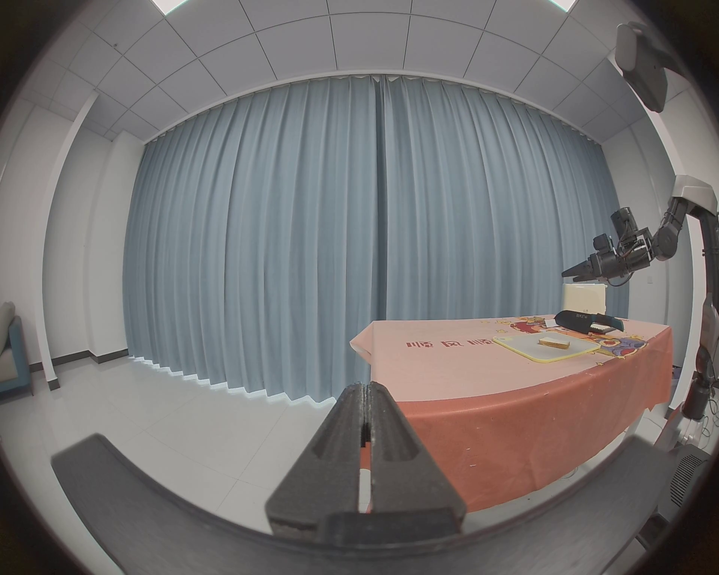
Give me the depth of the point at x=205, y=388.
131.7 centimetres
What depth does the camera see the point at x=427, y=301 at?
128.4 centimetres
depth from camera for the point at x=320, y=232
130.6 centimetres
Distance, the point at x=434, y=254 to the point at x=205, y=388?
217.2 centimetres
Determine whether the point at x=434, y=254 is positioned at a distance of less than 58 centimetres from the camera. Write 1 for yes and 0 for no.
0
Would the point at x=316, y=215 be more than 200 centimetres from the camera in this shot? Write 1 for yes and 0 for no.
0
